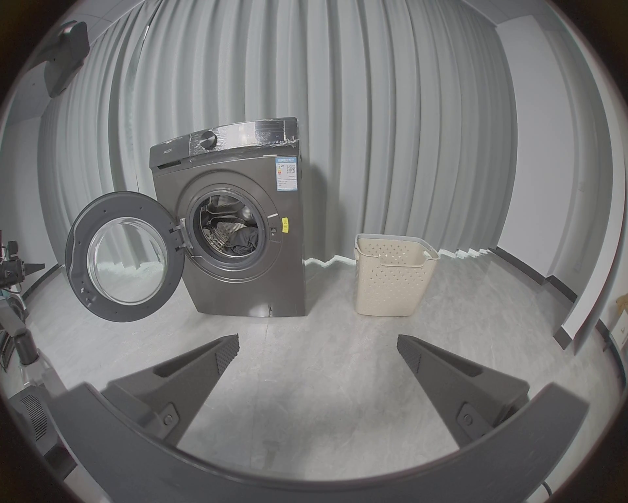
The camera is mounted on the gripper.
How much is the distance from the surface at (413, 152) to the machine at (236, 223)?
~1.23 metres
Find the depth of the machine at (236, 223).
0.86 metres.
How far into the scene is the surface at (277, 121), counting from the camera?
About 0.45 metres.
How much distance separates the camera from the surface at (464, 246)?
It's 1.35 metres away.
